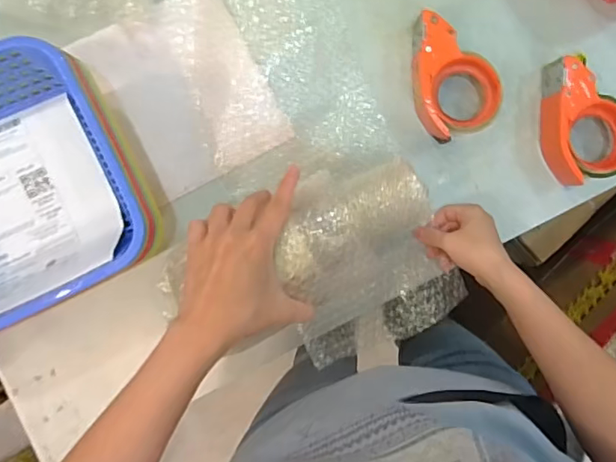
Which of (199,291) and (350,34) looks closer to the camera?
(199,291)

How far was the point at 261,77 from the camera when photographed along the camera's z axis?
58.0cm

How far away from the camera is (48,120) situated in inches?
21.86

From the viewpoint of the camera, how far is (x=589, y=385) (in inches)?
15.74

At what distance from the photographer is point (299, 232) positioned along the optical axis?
47.5 centimetres

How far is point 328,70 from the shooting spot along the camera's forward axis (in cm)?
57.9

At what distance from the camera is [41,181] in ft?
1.879

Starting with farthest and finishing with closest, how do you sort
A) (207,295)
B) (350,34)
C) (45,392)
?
(45,392)
(350,34)
(207,295)

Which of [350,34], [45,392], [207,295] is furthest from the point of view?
[45,392]

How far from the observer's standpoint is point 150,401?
0.406 metres

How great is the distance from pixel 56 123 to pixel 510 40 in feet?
1.629

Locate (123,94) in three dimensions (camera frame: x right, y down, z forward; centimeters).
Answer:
(-19.9, -15.7, 61.6)

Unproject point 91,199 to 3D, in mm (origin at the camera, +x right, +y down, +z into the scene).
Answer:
(-203, -36, 558)

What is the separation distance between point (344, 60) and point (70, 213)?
322mm

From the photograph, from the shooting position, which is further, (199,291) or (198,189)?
(198,189)

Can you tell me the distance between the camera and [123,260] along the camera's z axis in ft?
1.652

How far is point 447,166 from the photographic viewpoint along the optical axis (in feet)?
1.933

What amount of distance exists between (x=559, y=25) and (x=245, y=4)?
374 millimetres

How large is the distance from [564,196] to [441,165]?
155mm

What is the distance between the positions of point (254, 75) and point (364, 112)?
129 millimetres

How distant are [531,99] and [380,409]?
0.403 meters

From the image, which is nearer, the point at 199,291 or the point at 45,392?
the point at 199,291

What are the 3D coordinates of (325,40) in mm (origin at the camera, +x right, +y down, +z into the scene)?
(22, -217, 571)
